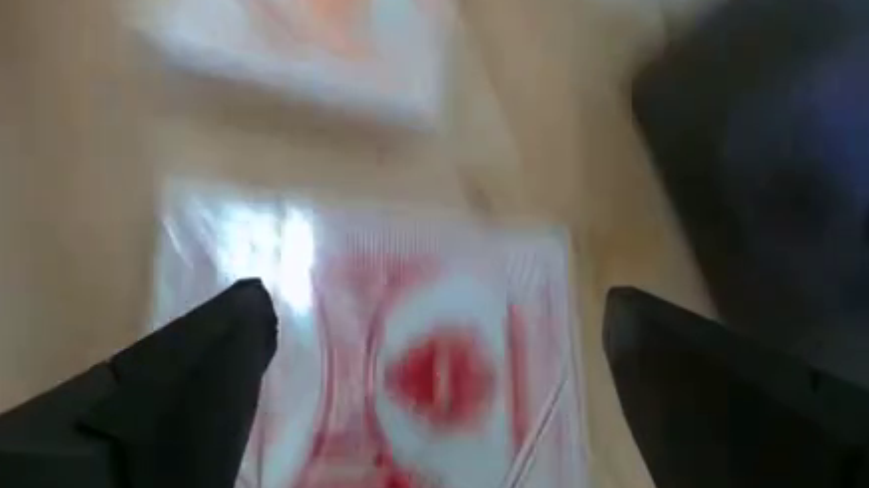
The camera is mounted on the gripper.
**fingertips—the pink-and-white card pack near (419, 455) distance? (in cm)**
About 4.9cm.

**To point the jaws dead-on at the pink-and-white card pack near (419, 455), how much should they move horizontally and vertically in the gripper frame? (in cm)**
Left by 0.1cm / down by 4.6cm.

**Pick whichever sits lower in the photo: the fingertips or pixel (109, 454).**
Pixel (109, 454).

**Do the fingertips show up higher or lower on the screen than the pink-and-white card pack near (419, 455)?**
Higher.

